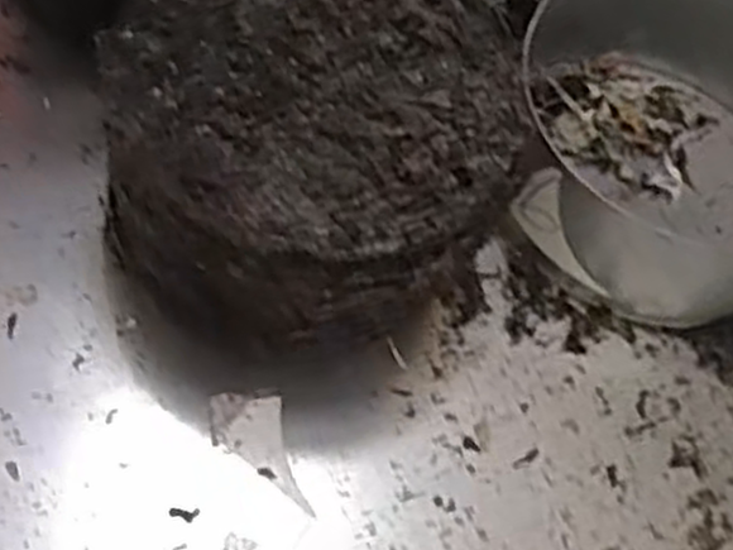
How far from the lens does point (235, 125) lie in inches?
17.73

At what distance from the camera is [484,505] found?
1.746 ft

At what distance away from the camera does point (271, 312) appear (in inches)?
18.38

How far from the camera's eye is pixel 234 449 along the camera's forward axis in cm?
51.9

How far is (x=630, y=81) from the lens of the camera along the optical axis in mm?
681

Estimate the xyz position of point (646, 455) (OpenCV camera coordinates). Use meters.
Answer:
(0.149, 0.096, 0.563)

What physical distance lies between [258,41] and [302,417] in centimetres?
19.9

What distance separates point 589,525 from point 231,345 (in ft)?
0.681

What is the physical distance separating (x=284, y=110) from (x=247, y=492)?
0.195 m

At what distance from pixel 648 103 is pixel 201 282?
1.153ft

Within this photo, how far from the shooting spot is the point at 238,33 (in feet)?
1.561

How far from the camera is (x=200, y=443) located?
0.518 metres

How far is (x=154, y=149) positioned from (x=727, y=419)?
0.354 meters

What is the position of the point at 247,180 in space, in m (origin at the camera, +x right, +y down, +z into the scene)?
(-0.053, -0.042, 0.435)

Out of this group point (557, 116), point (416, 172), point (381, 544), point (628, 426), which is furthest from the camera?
point (557, 116)

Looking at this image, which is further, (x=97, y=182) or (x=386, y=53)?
(x=97, y=182)

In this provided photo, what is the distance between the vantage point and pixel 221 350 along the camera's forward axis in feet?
1.788

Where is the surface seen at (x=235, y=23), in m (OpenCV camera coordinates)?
(-0.064, -0.123, 0.478)

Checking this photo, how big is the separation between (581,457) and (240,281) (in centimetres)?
22.5

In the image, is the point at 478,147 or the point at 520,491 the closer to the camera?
the point at 478,147

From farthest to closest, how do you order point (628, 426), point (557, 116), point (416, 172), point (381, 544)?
point (557, 116)
point (628, 426)
point (381, 544)
point (416, 172)

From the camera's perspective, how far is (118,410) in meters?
0.517

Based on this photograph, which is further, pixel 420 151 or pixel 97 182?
pixel 97 182
